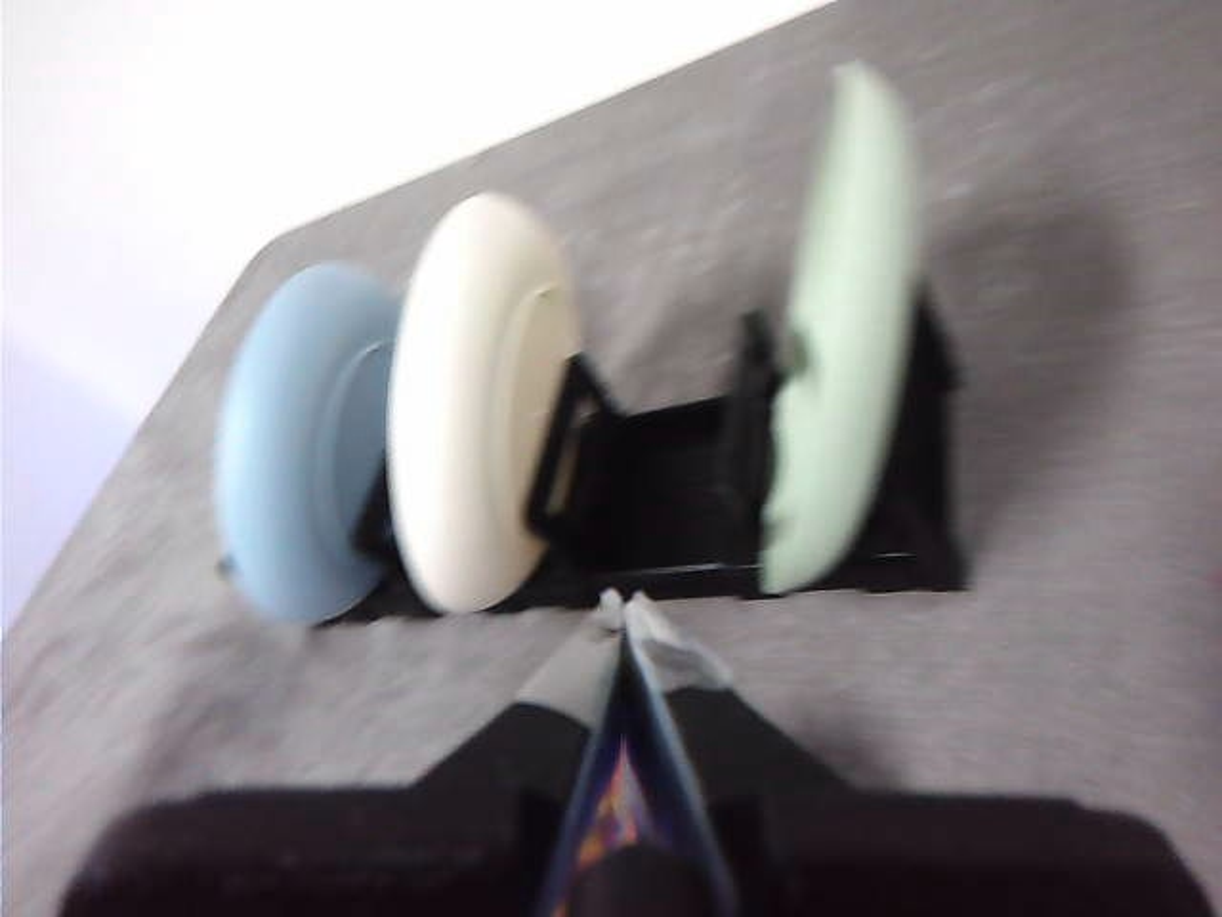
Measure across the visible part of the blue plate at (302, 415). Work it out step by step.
True size ≈ 18.1 cm
Opposite edges: (293, 619), (314, 266)
Size in pixels = √((314 − 293)² + (619 − 266)²) = 354 px
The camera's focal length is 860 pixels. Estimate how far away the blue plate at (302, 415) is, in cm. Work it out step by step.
Distance from the camera = focal length × true size / size in pixels = 860 × 18.1 / 354 = 44.0 cm
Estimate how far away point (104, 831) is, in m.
0.540
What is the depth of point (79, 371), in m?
1.326
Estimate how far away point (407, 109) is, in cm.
84.1
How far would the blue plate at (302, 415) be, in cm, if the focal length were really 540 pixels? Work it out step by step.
Distance from the camera = focal length × true size / size in pixels = 540 × 18.1 / 354 = 27.6 cm
